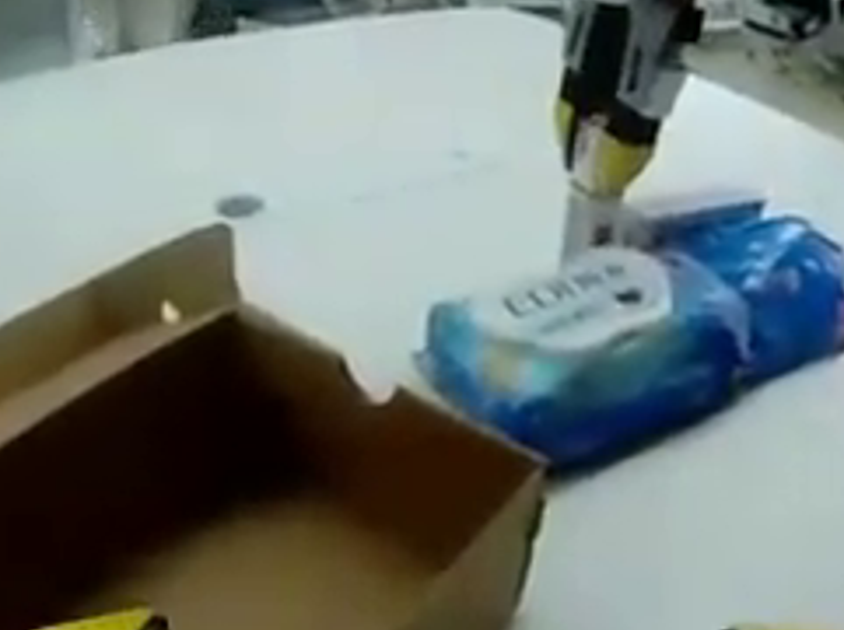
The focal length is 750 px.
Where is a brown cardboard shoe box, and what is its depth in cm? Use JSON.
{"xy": [138, 446], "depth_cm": 29.0}
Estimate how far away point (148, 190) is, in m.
0.604
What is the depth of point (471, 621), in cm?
23.4
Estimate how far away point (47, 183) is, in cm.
62.2
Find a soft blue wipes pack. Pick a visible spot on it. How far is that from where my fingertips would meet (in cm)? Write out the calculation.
Where the fingertips would meet: pixel (408, 607), depth ≈ 12.4 cm
Soft blue wipes pack: pixel (621, 348), depth ≈ 34.4 cm
Ahead = object depth - fingertip depth = 34.4 - 12.4 = 22.0 cm
Right of the fingertips ≈ 9.6 cm
Down from the fingertips ≈ -3.7 cm
Straight-line distance = √(ahead² + right² + down²) = √(22.0² + 9.6² + (-3.7)²) = 24.3 cm
